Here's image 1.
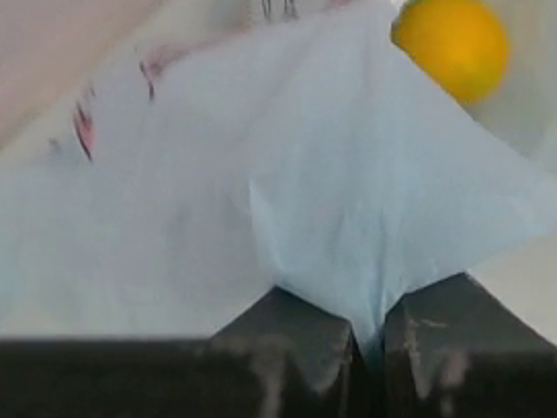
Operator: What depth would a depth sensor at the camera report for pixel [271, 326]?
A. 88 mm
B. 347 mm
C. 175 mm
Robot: A
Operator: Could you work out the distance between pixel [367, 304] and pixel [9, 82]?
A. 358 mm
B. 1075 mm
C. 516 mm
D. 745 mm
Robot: C
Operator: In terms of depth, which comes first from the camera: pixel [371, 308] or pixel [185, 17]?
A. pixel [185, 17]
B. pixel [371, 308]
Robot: B
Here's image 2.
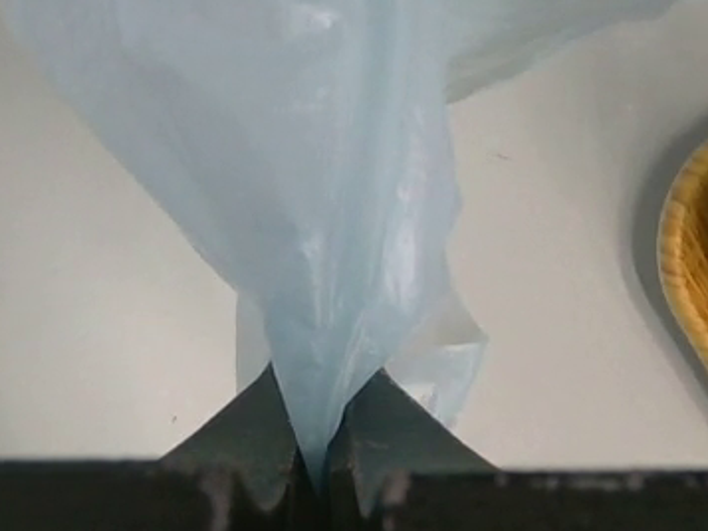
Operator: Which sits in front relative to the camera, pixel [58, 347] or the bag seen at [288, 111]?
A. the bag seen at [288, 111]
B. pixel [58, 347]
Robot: A
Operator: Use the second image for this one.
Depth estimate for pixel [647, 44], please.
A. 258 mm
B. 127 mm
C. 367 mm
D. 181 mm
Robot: C
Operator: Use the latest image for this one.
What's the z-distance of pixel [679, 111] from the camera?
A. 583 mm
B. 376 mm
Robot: B
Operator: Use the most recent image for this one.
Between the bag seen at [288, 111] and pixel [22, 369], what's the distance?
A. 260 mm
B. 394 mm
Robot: A
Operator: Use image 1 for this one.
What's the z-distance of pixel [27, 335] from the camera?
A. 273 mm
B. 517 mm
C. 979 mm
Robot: B
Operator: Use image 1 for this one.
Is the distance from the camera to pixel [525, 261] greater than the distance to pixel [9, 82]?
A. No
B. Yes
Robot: A
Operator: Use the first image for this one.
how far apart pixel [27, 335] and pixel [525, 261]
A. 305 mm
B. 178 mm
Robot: A
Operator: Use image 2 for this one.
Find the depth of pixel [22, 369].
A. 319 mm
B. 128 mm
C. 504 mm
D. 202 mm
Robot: A
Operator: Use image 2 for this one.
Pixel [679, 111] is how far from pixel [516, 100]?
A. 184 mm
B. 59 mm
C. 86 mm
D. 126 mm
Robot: C
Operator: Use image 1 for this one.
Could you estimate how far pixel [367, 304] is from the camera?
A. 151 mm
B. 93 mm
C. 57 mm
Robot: B
